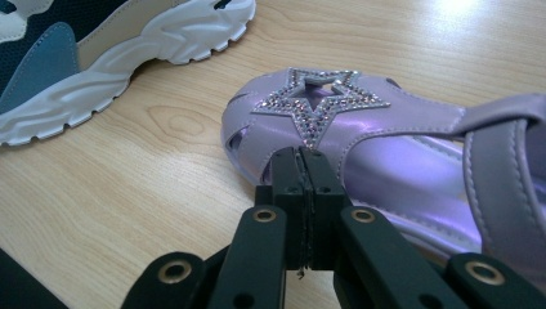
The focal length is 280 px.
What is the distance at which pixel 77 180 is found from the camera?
15.8 cm

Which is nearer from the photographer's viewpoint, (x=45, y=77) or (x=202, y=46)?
(x=45, y=77)

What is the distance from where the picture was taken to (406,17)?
0.208 metres

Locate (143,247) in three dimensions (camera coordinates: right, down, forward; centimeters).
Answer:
(-6.2, 4.5, 13.4)

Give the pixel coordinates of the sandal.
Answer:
(386,148)

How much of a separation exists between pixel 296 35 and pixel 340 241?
0.582 ft

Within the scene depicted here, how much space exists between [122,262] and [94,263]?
0.56 inches

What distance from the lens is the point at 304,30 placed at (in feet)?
0.694

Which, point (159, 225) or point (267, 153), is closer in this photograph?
point (267, 153)

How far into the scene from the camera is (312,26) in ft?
0.700

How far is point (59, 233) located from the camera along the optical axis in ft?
0.467

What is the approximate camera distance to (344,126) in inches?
3.73

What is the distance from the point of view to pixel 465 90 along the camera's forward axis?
6.53 inches

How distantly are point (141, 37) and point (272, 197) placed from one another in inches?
6.19

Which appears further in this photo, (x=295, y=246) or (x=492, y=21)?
(x=492, y=21)

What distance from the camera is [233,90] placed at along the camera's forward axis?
0.604 ft

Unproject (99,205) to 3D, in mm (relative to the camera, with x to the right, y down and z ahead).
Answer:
(-92, 28, 148)

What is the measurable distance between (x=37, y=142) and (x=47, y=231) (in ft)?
0.216
